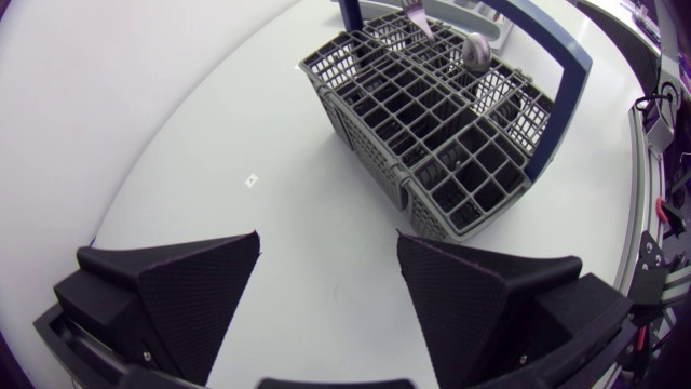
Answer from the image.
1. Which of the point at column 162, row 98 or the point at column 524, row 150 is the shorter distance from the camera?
Should be the point at column 524, row 150.
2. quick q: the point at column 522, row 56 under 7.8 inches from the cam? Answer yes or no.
no
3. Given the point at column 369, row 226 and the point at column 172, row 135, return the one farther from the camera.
The farther one is the point at column 172, row 135.
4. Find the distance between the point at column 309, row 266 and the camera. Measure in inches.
That's 10.2 inches.
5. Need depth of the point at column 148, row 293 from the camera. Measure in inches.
Its depth is about 1.5 inches.
